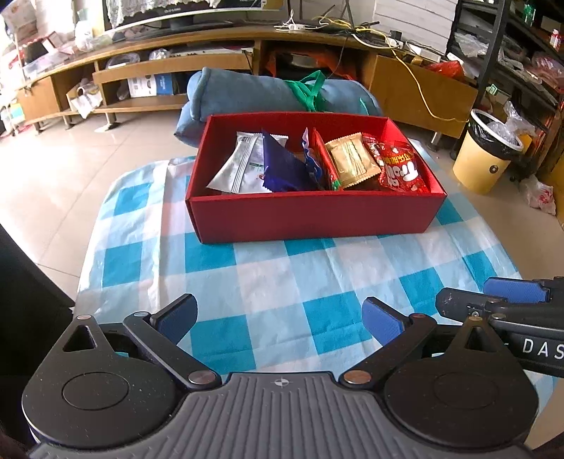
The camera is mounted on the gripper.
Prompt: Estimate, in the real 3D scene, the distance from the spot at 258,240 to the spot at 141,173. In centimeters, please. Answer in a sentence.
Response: In the real scene, the spot at 258,240 and the spot at 141,173 are separated by 22.9 cm, point to point.

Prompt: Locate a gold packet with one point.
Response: 353,159

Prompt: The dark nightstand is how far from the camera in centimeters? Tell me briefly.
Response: There isn't a dark nightstand in this view.

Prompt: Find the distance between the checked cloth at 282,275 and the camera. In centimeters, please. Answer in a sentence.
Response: The camera sees the checked cloth at 282,275 at a depth of 27.1 cm.

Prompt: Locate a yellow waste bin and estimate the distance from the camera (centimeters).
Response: 486,155, 71.5 cm

